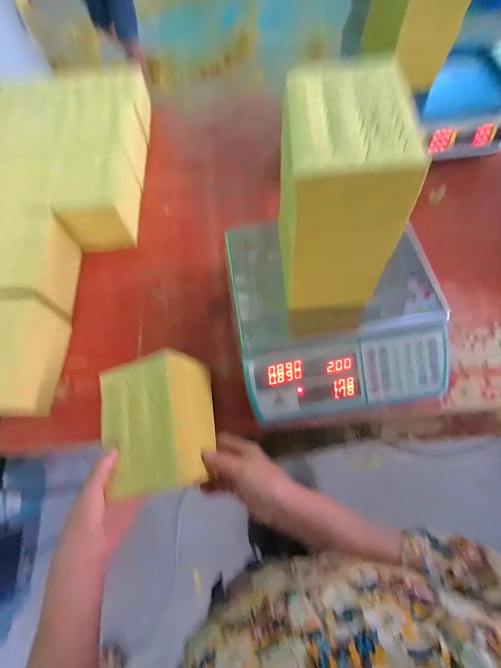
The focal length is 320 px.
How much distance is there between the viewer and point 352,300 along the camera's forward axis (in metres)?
0.447

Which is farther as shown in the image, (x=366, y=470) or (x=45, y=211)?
(x=366, y=470)

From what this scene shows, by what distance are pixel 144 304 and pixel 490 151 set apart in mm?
773

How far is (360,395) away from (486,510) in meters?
1.100

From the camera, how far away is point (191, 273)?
629mm

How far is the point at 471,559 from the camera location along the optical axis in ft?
1.076

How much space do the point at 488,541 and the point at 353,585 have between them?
1.221m

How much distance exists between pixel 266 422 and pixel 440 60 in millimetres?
739

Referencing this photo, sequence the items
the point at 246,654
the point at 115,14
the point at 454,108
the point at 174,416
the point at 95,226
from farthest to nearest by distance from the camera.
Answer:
the point at 115,14, the point at 454,108, the point at 95,226, the point at 174,416, the point at 246,654

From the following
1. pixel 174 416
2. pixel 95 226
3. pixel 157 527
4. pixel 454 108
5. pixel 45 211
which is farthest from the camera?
pixel 157 527

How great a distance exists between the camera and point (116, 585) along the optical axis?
1.060 m

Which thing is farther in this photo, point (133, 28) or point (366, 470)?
point (133, 28)

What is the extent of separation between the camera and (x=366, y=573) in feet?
0.876

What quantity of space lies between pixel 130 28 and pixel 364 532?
2595 millimetres

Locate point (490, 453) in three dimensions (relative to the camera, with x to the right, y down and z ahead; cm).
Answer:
(90.4, 44.9, 119.8)

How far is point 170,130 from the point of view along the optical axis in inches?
32.97

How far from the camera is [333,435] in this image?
978 millimetres

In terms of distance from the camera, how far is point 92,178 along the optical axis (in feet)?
2.022

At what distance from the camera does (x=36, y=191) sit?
0.609 meters

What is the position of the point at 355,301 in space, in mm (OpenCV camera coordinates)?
(148, -46, 446)

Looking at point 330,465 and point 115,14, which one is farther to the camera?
point 115,14

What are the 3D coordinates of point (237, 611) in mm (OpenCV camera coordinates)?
(-11, 230, 263)

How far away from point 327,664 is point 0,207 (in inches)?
30.70
